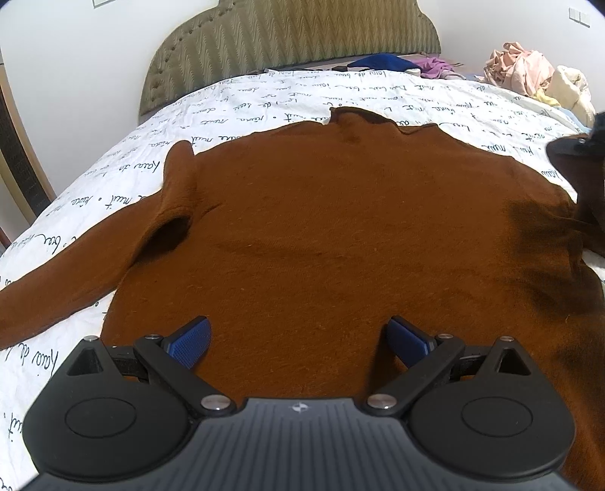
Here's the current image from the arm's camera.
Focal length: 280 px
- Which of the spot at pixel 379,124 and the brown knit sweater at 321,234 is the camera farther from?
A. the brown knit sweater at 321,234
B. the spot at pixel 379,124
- B
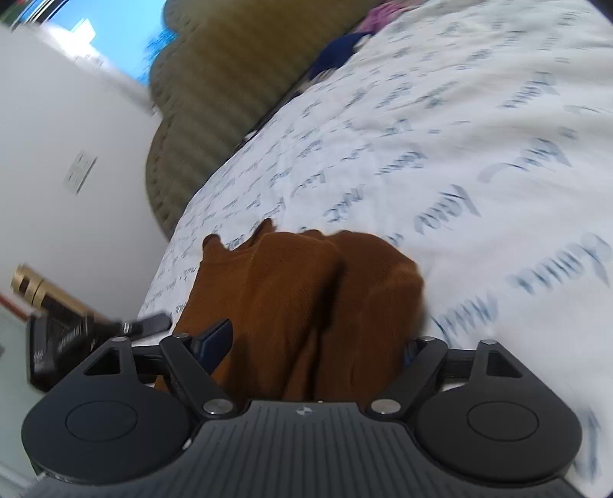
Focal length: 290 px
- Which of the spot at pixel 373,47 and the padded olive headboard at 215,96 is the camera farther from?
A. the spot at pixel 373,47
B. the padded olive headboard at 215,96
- B
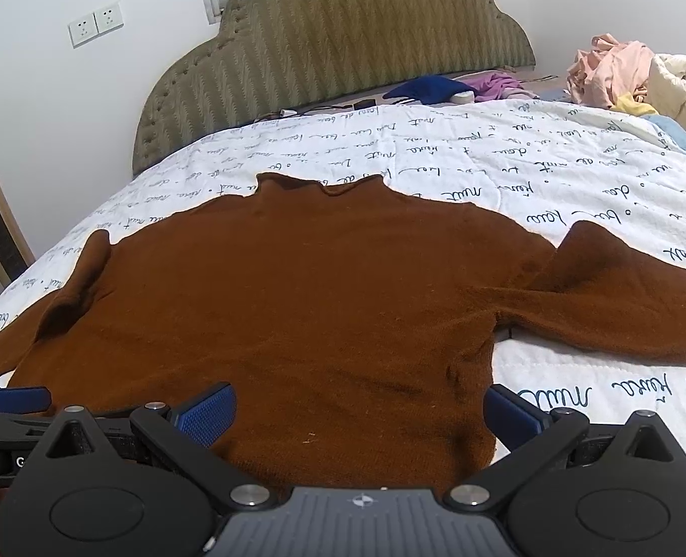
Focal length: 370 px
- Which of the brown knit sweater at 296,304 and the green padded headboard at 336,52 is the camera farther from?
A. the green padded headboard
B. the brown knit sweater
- A
